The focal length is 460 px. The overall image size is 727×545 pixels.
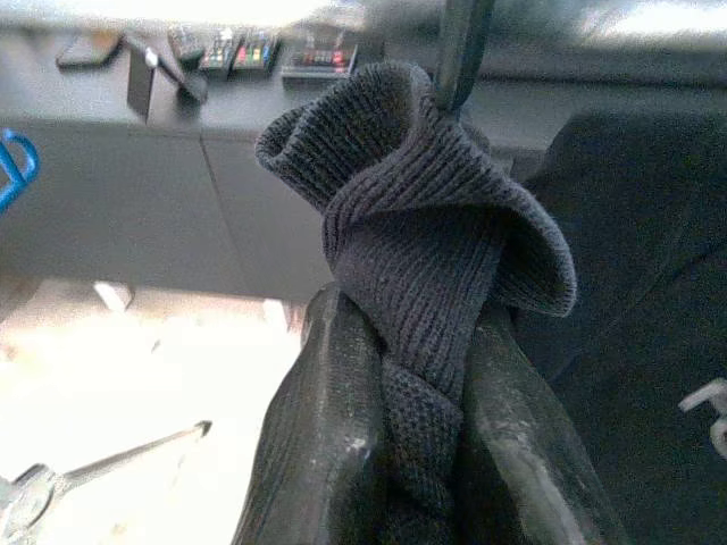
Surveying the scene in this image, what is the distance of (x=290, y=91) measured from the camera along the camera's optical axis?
56.2 centimetres

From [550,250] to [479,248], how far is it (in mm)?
10

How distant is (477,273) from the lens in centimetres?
6.7

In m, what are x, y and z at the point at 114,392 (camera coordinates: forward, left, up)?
(0.853, 0.478, -0.227)

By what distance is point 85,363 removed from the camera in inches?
35.16

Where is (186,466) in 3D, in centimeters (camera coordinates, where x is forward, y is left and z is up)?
(74.8, 29.9, -32.1)

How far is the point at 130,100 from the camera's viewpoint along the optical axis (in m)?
0.561

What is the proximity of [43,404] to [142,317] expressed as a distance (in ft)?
0.750

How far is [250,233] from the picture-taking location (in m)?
0.611

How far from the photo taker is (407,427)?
2.32 inches

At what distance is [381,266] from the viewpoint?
67 mm

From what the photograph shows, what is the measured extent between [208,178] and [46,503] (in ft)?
1.261

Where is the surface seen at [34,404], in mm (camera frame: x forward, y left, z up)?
(843, 620, -248)

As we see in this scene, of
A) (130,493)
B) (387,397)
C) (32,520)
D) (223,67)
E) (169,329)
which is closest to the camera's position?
(387,397)

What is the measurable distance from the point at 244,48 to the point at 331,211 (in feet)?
2.045

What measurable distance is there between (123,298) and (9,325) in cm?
25.9

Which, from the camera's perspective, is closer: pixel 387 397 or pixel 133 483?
pixel 387 397

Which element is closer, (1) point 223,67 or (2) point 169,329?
(1) point 223,67

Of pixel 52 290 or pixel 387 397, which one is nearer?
pixel 387 397

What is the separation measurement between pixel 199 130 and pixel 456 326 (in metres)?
0.532

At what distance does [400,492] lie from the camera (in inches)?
2.37

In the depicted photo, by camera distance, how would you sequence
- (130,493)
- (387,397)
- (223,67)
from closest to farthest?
1. (387,397)
2. (223,67)
3. (130,493)

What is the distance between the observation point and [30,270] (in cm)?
78.6
